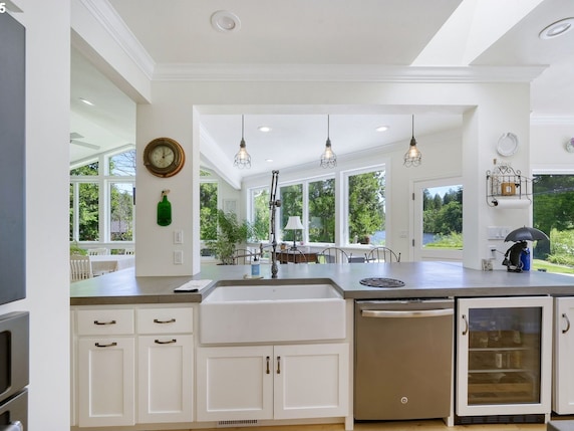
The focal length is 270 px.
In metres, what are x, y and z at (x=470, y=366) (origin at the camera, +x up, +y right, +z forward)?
(-1.01, 1.22, 1.85)

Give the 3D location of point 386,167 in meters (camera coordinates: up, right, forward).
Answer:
(0.85, 1.75, 4.85)

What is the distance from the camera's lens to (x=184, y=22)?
181 cm

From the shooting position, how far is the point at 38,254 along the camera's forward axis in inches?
23.8

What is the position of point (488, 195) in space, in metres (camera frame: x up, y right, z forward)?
(0.17, 1.74, 2.40)

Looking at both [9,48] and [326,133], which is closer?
[9,48]

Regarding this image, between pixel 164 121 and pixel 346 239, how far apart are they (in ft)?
13.6

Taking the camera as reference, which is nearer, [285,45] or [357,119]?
[285,45]

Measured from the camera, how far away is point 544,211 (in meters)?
3.71

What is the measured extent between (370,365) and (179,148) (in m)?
2.13

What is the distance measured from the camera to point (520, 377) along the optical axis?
1905 millimetres

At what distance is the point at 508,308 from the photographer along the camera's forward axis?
73.9 inches

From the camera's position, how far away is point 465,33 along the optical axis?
2269mm

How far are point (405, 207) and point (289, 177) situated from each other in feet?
9.43

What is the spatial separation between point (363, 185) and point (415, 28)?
3.51 m

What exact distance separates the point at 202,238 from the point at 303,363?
6520 mm

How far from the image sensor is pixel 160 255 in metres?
2.25

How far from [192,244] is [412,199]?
3.69m

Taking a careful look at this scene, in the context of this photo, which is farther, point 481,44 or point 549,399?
point 481,44

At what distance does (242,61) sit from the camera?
87.3 inches

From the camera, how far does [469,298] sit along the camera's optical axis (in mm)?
1817

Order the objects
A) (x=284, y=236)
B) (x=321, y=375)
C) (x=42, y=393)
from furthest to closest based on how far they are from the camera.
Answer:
1. (x=284, y=236)
2. (x=321, y=375)
3. (x=42, y=393)

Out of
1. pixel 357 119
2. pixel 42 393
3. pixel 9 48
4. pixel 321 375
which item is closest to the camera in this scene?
pixel 9 48
